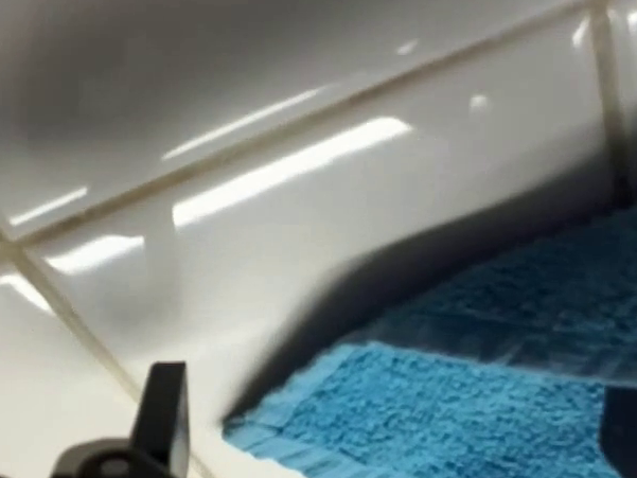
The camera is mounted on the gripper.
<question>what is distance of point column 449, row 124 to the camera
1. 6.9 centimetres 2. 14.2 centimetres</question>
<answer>2</answer>
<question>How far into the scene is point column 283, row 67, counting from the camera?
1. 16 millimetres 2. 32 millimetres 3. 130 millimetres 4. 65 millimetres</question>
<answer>3</answer>
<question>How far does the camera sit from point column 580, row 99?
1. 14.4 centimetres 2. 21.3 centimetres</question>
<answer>1</answer>
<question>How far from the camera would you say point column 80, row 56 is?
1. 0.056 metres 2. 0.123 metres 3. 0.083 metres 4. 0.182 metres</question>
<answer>2</answer>
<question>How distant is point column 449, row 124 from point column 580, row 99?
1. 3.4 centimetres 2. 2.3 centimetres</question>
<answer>2</answer>
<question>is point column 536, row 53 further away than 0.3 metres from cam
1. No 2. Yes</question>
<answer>1</answer>
